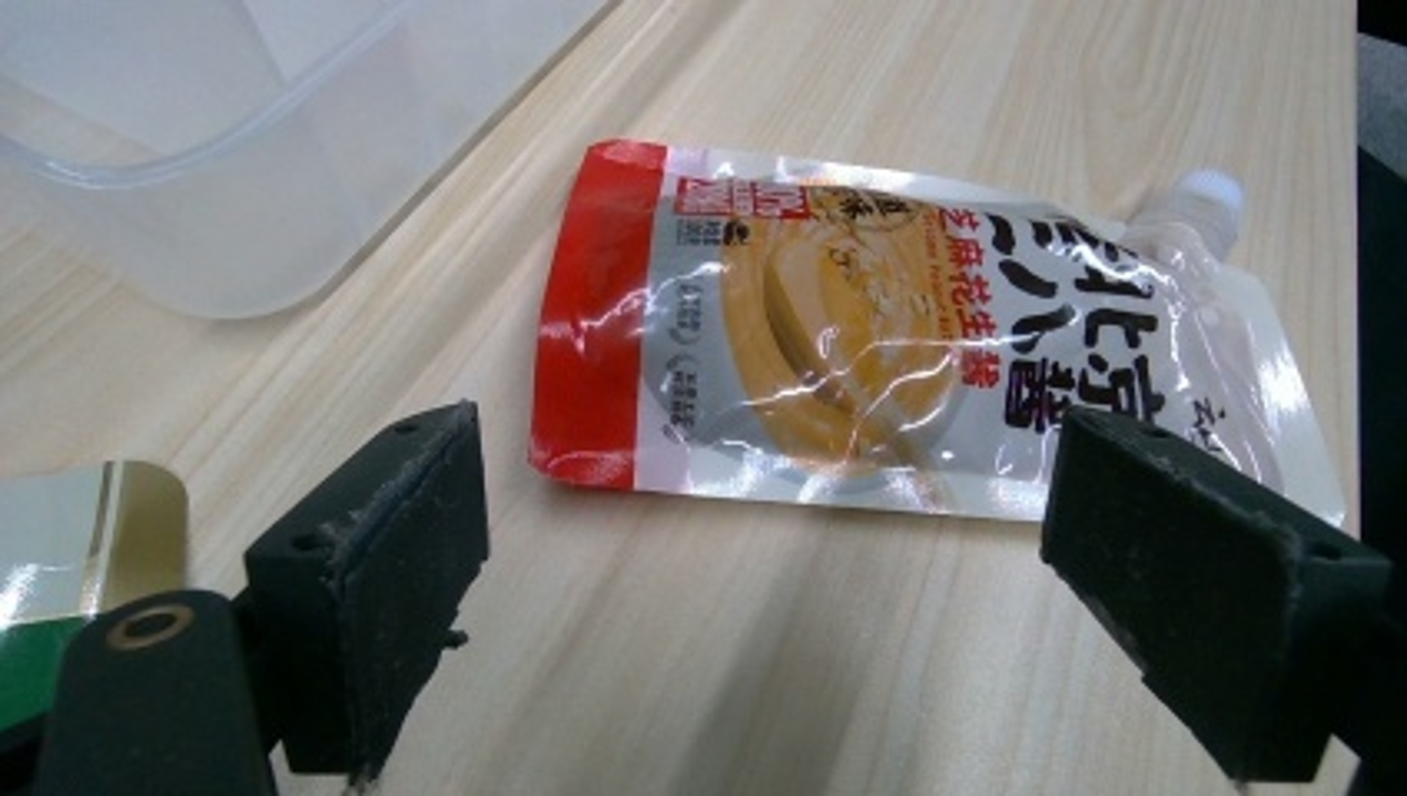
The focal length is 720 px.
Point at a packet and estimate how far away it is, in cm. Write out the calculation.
Pixel: (834, 330)
Endpoints: (544, 308), (1291, 368)
Span in pixels = √((1291 − 544)² + (368 − 308)²) = 749 px
True span ≈ 16.1 cm
Depth = focal length × true span ÷ span in pixels = 720 × 16.1 ÷ 749 = 15.5 cm
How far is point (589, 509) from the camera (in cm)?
14.0
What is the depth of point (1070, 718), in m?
0.13
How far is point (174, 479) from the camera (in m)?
0.13
